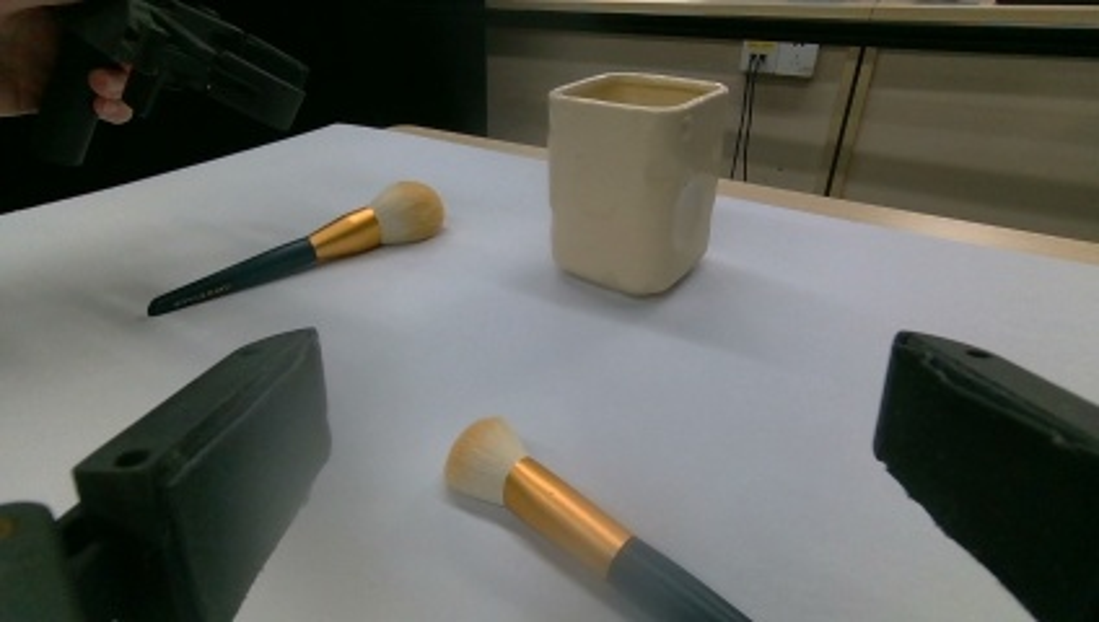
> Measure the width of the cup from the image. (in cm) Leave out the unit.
9.4
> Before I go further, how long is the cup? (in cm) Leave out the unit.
13.7
